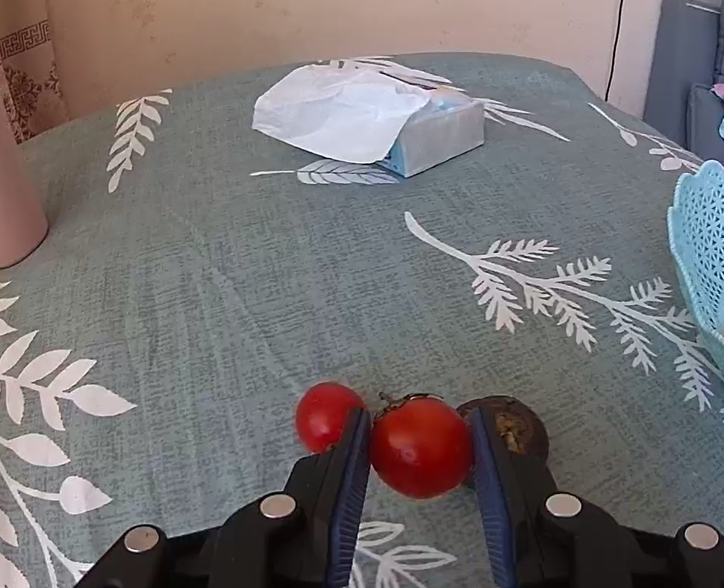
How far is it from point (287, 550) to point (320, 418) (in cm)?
9.1

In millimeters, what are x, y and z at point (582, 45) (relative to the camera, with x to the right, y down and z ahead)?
(621, -737, 1091)

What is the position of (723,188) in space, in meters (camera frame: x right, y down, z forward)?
(0.228, -0.070, 0.221)

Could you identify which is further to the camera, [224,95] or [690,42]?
[690,42]

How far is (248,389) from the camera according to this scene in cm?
20.1

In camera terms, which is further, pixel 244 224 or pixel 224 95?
pixel 224 95

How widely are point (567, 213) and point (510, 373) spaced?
14.6 centimetres

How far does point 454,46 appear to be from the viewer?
102.7 centimetres

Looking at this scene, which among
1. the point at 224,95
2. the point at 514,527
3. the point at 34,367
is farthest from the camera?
the point at 224,95

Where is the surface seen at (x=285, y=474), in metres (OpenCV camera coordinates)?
(-0.032, 0.071, 0.170)

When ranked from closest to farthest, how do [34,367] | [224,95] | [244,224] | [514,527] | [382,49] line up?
1. [514,527]
2. [34,367]
3. [244,224]
4. [224,95]
5. [382,49]

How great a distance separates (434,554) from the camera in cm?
14.3

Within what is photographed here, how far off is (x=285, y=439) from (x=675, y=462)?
0.548ft

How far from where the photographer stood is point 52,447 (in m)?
0.177

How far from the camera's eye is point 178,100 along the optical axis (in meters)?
0.422

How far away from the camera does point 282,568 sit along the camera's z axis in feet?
0.227

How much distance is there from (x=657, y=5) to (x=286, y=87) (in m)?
1.443

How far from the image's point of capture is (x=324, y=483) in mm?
89

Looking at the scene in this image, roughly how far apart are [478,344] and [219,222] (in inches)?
7.18

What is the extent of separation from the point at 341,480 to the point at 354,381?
11.1 centimetres

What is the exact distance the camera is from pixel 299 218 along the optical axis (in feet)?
0.941

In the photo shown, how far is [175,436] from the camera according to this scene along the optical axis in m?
0.184

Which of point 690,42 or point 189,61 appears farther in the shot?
point 690,42
